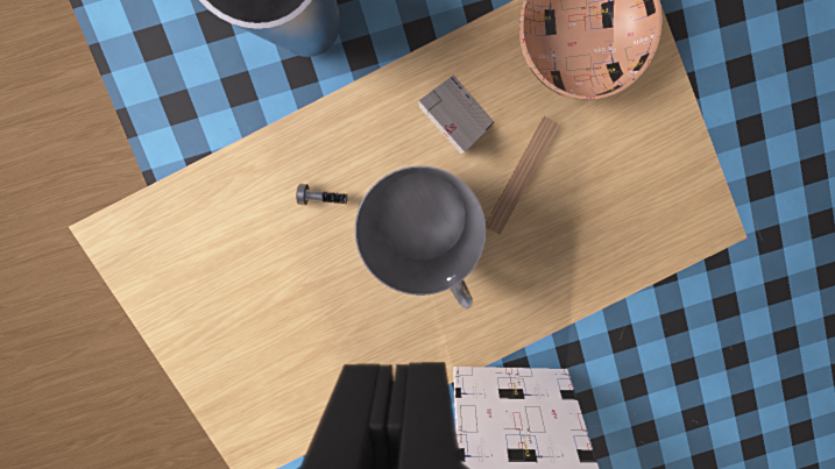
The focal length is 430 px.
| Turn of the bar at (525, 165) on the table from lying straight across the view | 63 deg |
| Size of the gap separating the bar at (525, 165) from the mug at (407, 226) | 0.02 meters |
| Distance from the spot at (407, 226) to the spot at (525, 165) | 0.12 meters |
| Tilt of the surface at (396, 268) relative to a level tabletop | 88 deg |
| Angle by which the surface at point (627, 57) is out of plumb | 47 deg |
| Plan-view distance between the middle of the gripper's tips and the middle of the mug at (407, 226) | 0.01 meters |
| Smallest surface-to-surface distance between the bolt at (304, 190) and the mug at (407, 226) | 0.03 meters |
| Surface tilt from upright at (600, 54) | 90 deg |
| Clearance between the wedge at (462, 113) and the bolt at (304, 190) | 0.10 meters |
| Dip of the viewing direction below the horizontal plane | 82 deg |
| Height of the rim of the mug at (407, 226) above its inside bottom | 0.10 meters |
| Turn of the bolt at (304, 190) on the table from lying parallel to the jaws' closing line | 7 deg |
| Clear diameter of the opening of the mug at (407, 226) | 0.09 meters |
